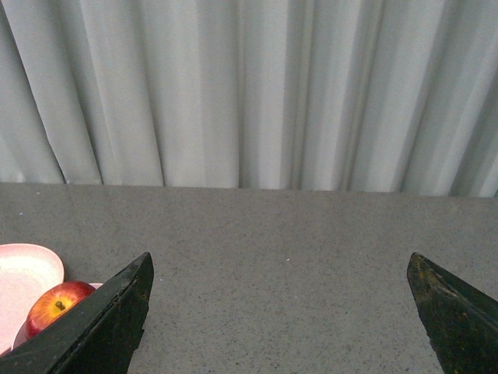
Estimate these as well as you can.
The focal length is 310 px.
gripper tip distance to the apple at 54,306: 0.297 m
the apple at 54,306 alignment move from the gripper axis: left 0.199 m; down 0.179 m
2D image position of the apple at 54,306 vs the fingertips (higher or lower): lower
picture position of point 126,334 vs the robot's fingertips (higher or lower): lower
